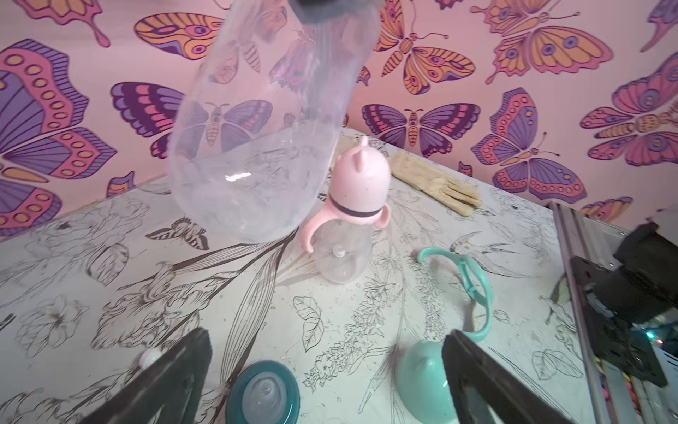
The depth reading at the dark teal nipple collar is 215 millimetres.
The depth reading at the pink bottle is 256 millimetres.
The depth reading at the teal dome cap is 232 millimetres.
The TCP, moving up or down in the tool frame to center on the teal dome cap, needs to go 158 millimetres down.
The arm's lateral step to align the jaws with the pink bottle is 26 millimetres to the right.
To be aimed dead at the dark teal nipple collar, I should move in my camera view down.
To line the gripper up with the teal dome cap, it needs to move 89 millimetres to the right.
